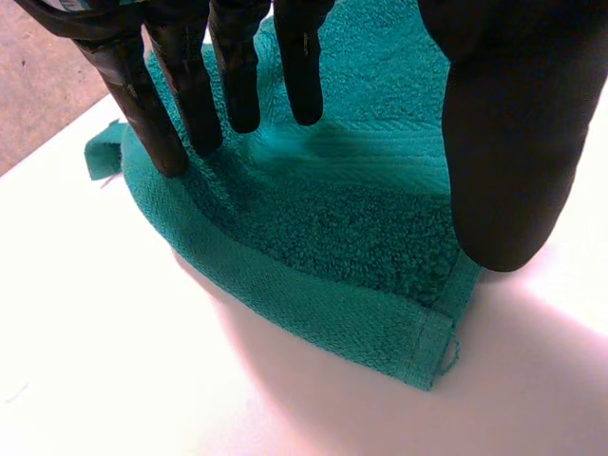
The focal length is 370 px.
Taking depth into account, what's the distance between the point at (93,100) and the point at (1,259) (mm)?
439 mm.
Where along the depth axis is the point at (1,259), counting from the camera (mm)?
281 mm.
quick q: the point at (69,52) under 300 mm from the cam?
No.
For this image, determine the depth of the point at (46,155). (in mm)
522 mm.
Can you tell how far the point at (67,142) is from the camera (mm)?
514 mm.
Is the point at (30,25) less than 1000 mm from the camera?
Yes.
